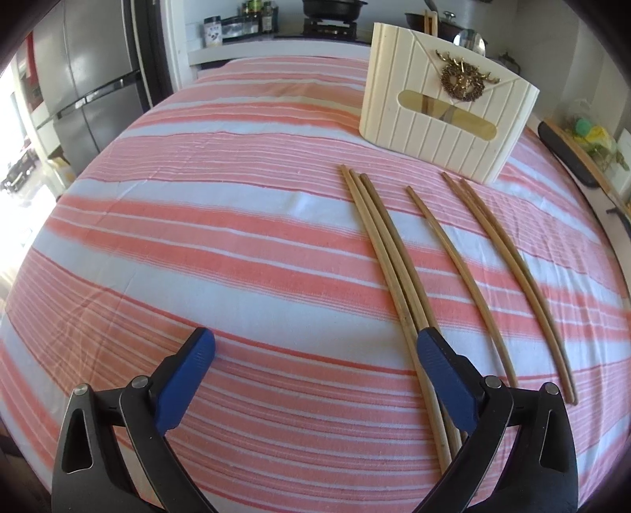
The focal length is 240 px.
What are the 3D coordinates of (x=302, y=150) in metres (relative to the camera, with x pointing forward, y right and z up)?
(0.199, -0.010, 0.097)

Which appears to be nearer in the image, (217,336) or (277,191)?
(217,336)

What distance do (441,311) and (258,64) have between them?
611mm

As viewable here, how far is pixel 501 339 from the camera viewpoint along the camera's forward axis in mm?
110

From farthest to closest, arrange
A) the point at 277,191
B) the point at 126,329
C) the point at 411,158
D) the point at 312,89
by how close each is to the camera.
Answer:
the point at 312,89 → the point at 411,158 → the point at 277,191 → the point at 126,329

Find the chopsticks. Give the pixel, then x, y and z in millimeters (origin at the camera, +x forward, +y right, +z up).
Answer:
[393, 253], at (143, 49, 5)

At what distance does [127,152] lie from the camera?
0.210 metres

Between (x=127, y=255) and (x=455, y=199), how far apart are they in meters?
0.259

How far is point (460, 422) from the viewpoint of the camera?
5.9 centimetres

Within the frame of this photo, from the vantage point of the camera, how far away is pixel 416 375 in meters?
0.104

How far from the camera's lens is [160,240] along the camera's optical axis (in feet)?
0.463

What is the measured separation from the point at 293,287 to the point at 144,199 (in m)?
0.150

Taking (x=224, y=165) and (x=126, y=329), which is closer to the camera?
(x=126, y=329)

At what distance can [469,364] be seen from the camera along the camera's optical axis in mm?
72

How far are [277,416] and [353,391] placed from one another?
0.120ft

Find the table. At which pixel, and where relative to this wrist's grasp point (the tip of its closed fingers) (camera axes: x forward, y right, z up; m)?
(198, 236), offset (0.014, -0.074, 0.051)

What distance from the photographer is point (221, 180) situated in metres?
0.175

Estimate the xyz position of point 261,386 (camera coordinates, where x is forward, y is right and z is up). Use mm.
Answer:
(100, -24, -58)

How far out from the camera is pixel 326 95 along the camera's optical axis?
0.284 meters
